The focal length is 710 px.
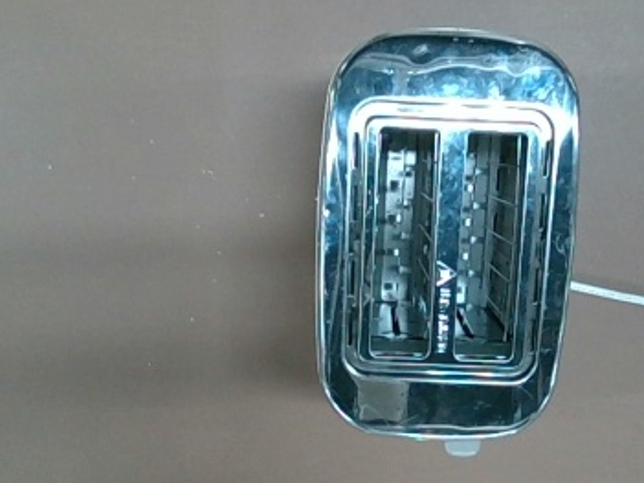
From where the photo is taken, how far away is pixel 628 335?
60.0 centimetres

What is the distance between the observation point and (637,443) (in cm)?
61.1

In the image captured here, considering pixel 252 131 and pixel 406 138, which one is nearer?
pixel 406 138

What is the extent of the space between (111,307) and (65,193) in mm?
103

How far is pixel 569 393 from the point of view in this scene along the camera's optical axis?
610mm

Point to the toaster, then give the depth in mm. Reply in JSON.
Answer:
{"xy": [448, 258], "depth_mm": 421}

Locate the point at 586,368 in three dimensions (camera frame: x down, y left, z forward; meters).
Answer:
(0.112, -0.234, 0.606)

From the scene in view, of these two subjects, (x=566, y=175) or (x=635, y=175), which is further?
(x=635, y=175)

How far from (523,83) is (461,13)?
0.642 feet

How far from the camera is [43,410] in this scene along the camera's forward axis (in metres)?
0.65

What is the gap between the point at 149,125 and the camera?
607mm

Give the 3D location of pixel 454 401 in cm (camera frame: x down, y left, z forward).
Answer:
(10.0, -8.2, 43.3)

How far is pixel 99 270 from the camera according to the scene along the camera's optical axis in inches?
24.64

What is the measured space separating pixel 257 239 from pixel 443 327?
0.23 metres

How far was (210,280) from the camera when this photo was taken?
0.62m

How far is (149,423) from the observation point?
0.64 m

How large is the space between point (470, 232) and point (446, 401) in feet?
0.37
